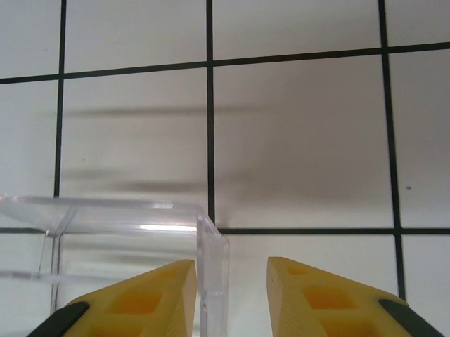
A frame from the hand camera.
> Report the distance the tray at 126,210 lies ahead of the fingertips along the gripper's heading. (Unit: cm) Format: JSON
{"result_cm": 7.0}
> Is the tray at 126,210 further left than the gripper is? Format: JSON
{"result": true}
